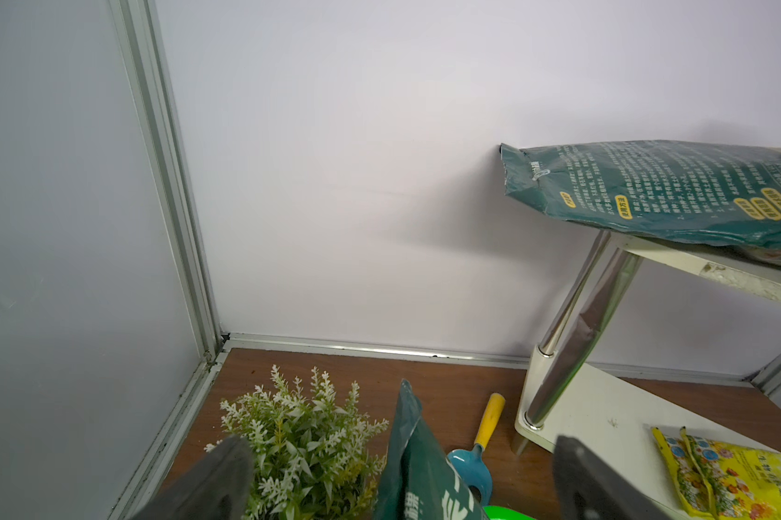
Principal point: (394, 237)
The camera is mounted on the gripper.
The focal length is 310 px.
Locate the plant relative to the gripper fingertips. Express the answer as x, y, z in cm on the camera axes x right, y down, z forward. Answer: (-7.7, 9.1, 16.5)
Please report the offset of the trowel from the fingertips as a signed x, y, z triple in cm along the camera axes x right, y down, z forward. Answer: (13.3, 18.9, 36.6)
